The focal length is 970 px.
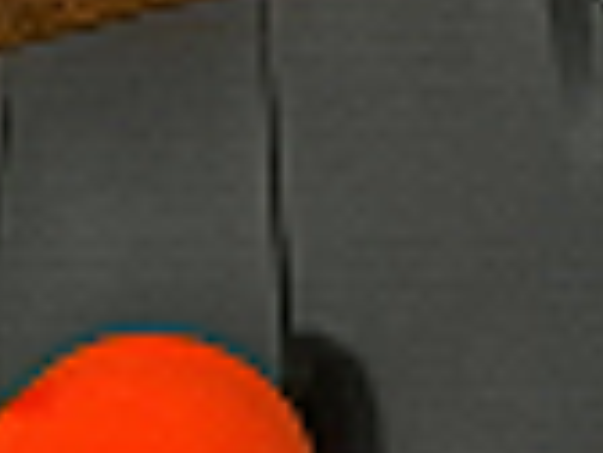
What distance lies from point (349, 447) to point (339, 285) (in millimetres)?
70

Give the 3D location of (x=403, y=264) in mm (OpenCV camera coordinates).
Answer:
(43, 16, 423)

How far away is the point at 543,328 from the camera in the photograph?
1.328 feet

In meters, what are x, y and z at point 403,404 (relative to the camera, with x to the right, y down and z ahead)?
(0.042, 0.074, 0.409)

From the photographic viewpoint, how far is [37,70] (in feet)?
1.873

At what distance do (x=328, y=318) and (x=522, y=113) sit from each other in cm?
11.8

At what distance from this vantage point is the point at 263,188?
487mm

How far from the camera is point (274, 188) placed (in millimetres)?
482

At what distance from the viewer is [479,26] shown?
437 mm

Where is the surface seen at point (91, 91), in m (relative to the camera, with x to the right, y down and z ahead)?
(-0.121, -0.077, 0.555)

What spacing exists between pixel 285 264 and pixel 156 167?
115 mm

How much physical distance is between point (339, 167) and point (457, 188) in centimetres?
5.3

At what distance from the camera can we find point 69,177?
0.540 m

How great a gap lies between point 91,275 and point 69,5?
0.300m

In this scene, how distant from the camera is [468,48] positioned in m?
0.437

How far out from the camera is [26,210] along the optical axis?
1.779ft

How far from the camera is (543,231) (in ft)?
1.354

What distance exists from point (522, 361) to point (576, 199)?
69mm
